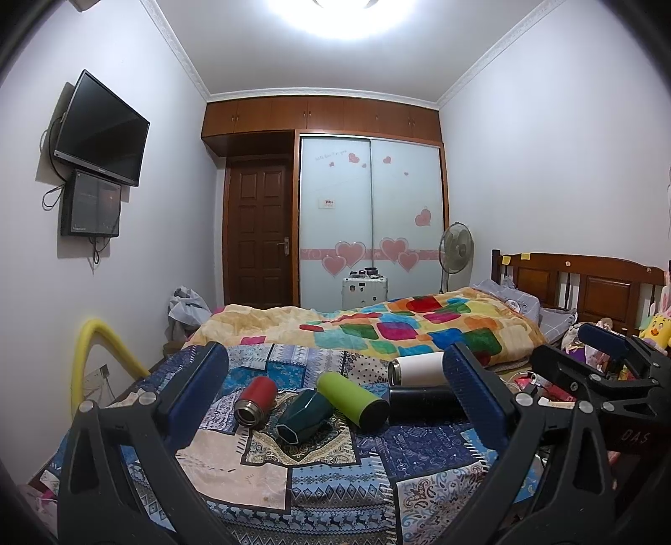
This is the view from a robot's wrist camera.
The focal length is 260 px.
The vector from the colourful blanket located at (399, 327) to the white tumbler located at (416, 368) has a length of 56.6 cm.
From where the picture was taken, the patterned blue cloth located at (336, 482) is about 25.0 cm away.
The vector from the patterned blue cloth located at (336, 482) to the black tumbler located at (424, 401) has a length of 21.5 cm.
The dark green faceted cup located at (304, 415) lies at roughly 35.7 cm from the camera.
